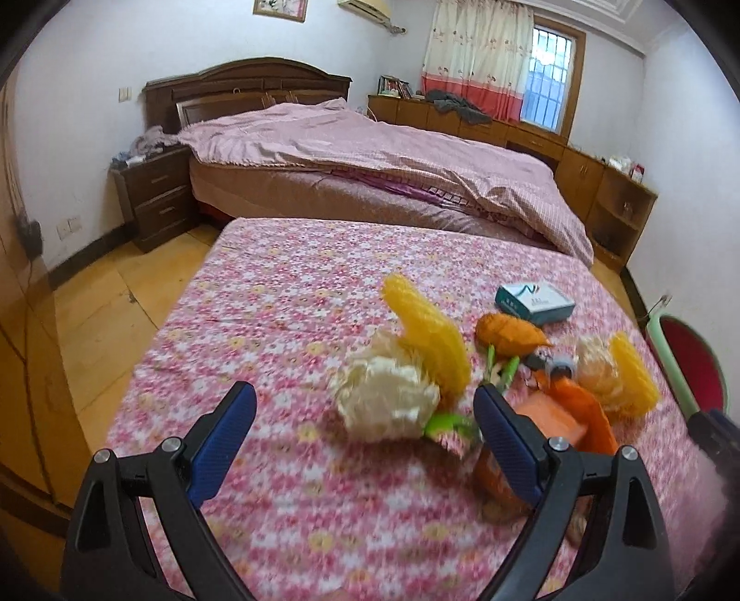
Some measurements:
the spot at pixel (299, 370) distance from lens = 19.1 cm
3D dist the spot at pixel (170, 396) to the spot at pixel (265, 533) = 11.2 cm
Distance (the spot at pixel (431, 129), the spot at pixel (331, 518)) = 333.0 cm
